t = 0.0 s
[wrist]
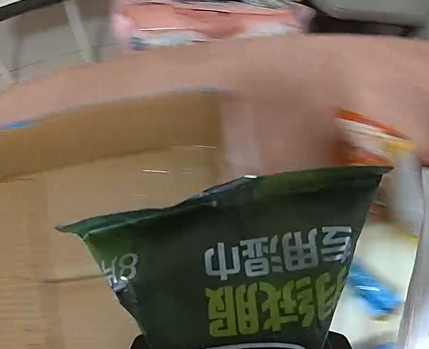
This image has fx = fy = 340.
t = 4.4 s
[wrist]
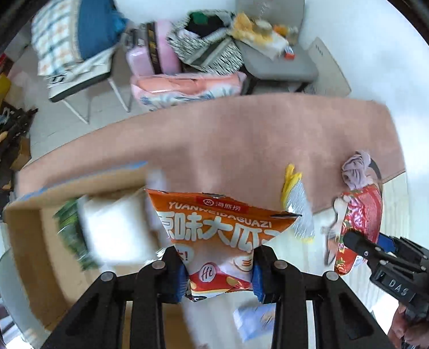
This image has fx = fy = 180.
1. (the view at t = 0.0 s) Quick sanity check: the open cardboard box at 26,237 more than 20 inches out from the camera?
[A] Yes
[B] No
B
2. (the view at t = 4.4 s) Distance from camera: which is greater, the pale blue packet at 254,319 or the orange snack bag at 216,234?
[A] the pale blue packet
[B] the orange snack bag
A
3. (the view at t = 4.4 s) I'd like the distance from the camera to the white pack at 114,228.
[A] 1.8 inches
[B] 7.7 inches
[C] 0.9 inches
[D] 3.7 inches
B
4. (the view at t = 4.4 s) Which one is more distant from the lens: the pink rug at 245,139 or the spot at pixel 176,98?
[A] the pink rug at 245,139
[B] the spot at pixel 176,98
B
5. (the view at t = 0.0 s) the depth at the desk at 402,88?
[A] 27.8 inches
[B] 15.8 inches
B
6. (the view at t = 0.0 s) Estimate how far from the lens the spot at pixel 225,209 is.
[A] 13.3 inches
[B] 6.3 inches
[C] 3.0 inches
C
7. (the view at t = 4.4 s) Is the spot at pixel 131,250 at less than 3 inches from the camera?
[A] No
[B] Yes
A
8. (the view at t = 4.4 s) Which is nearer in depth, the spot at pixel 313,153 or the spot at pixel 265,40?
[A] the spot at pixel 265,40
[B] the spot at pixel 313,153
B
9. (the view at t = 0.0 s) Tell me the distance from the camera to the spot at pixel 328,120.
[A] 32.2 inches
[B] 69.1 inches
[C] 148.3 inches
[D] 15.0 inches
D
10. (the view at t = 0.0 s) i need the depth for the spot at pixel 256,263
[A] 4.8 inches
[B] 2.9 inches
B
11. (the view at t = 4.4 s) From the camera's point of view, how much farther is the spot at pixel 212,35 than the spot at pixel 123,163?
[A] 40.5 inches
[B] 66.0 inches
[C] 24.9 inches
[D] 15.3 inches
D
